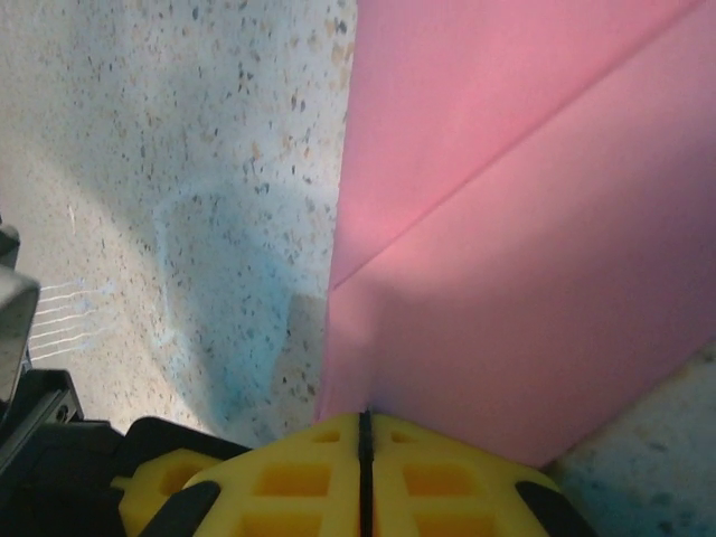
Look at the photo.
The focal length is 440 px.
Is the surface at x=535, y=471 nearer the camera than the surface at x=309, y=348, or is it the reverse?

The surface at x=535, y=471.

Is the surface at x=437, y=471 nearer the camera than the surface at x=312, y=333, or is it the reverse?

The surface at x=437, y=471.

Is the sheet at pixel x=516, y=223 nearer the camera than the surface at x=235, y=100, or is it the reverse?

The sheet at pixel x=516, y=223.

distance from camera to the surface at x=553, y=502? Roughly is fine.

About 6 cm.

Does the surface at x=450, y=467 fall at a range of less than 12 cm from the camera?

Yes.

